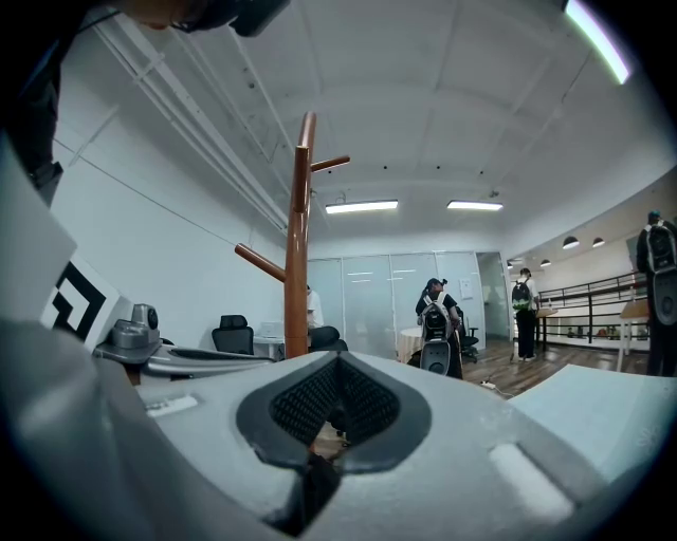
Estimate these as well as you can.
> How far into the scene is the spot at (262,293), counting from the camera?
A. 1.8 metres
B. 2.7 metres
B. 2.7 metres
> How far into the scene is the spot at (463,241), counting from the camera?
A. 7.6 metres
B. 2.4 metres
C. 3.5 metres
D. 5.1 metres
C. 3.5 metres
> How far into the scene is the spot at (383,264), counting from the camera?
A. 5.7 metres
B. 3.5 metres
B. 3.5 metres
